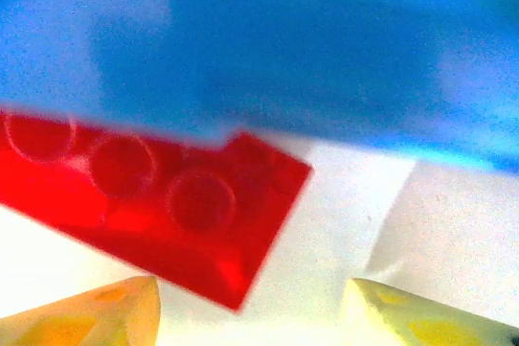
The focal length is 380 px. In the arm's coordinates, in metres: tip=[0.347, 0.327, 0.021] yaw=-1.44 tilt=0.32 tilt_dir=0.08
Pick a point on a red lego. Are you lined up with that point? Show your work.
Red lego: at (195, 215)
Where the gripper would land: (253, 292)
Error right in the image ≈ -0.012 m
Error up in the image ≈ 0.026 m
Image right, in the arm's axes = (cos(yaw), sin(yaw)) = (cos(-1.44), sin(-1.44)) = (0.130, -0.991)
Image up, in the arm's axes = (-sin(yaw), cos(yaw)) = (0.991, 0.130)
Move = error right × image right + error up × image up = -0.012 × (0.130, -0.991) + 0.026 × (0.991, 0.130) = (0.024, 0.015) m
New position = tip + move = (0.347, 0.327) + (0.024, 0.015) = (0.371, 0.342) m
Distance to move = √(0.024² + 0.015²) = 0.028 m
Lined up (within 0.02 m)? 0.028 ≥ 0.02, so no
